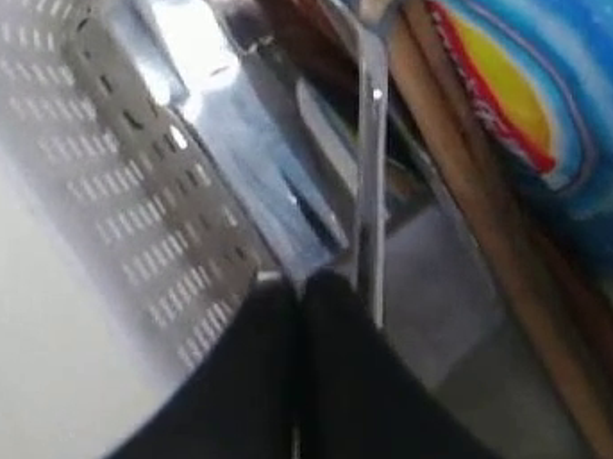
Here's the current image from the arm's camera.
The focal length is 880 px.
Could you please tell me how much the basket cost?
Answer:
Can't tell from the photo.
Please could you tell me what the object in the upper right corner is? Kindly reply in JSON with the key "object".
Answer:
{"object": "blue chip packet"}
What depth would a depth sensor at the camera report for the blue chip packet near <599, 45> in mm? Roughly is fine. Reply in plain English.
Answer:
The z-distance from the camera to the blue chip packet near <599, 45> is 146 mm.
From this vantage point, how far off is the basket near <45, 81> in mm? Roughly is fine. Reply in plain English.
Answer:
The estimated depth of the basket near <45, 81> from the camera is 188 mm.
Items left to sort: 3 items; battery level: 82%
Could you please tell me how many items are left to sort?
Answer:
There are 3 items left to sort.
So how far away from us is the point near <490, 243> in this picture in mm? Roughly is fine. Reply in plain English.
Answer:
The range from the camera to the point near <490, 243> is 185 mm.
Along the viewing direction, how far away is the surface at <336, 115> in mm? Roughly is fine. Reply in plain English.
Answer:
The surface at <336, 115> has a depth from the camera of 189 mm.
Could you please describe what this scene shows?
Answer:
A pale basket with slotted sides holds shiny metal utensils and long brown pieces that look wooden. A blue packet with a yellow and red logo is at the upper right, and dark gripper fingers reach in from the bottom.
